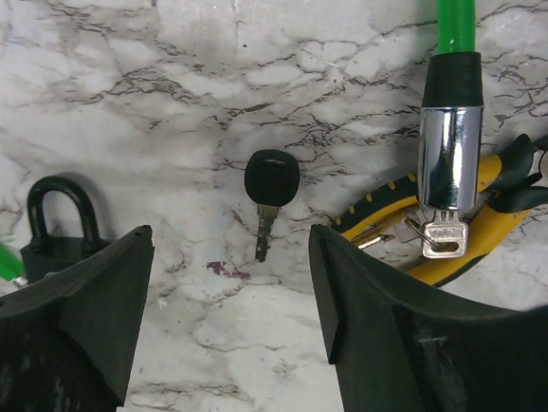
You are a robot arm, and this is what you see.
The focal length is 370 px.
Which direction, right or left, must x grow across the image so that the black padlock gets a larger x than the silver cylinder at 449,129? Left
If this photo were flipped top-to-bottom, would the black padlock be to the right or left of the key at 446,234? Left
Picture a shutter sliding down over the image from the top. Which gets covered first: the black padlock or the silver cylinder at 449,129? The silver cylinder
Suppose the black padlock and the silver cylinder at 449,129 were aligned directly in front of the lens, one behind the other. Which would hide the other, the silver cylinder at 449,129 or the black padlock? The silver cylinder
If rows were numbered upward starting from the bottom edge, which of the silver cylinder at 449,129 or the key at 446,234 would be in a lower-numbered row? The key
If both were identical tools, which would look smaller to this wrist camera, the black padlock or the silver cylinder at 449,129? The black padlock
